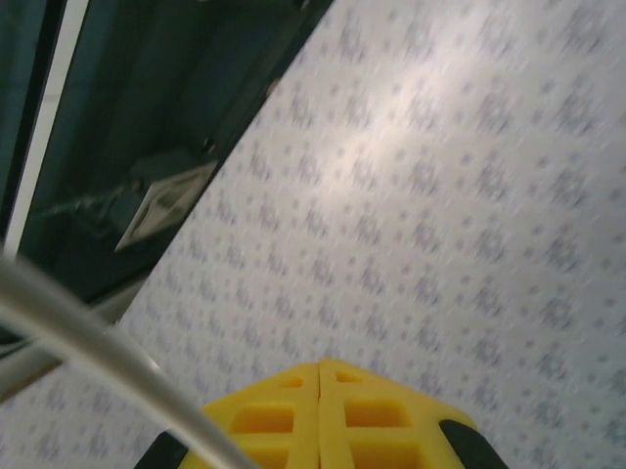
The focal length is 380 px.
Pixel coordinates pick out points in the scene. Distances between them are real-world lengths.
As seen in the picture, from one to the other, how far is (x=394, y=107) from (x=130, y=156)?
3486 mm

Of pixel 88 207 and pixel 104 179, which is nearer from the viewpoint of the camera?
pixel 88 207

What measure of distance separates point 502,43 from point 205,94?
10.739ft

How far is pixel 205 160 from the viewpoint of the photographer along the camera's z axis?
3.566m

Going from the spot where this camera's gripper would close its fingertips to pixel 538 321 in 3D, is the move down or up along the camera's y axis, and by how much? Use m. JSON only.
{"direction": "down", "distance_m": 0.087}

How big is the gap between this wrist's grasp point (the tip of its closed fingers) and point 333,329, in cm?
60.2

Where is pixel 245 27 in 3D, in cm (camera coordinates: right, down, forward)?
(-54.1, -164.1, 300.0)

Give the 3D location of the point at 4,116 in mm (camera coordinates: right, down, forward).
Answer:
(-2067, -790, 2523)

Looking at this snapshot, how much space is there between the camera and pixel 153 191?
125.90 inches

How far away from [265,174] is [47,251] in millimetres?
3754

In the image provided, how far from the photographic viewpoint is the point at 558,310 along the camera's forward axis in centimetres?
51.4

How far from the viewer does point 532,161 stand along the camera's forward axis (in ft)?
1.534

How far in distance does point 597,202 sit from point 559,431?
1.173 feet

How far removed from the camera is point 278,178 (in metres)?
0.619

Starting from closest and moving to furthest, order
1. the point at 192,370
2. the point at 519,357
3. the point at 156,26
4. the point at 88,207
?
the point at 519,357 → the point at 192,370 → the point at 156,26 → the point at 88,207

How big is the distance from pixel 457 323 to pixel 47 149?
197.5 cm

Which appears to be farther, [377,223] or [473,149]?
[377,223]

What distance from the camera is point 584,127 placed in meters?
0.435

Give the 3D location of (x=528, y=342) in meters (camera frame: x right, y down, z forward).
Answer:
(0.309, 0.155, 0.546)

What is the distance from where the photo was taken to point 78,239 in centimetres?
357.0

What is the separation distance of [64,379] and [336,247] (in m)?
0.672

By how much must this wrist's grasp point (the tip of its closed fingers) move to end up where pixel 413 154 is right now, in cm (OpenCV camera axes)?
(13.4, -14.5, 42.9)

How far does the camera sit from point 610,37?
40.1 centimetres

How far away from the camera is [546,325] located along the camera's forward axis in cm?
52.8

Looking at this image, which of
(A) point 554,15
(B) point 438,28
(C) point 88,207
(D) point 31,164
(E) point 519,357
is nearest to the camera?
(A) point 554,15

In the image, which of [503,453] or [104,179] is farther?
[104,179]

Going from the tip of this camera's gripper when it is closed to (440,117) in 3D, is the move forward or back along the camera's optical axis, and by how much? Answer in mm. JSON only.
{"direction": "forward", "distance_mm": 400}
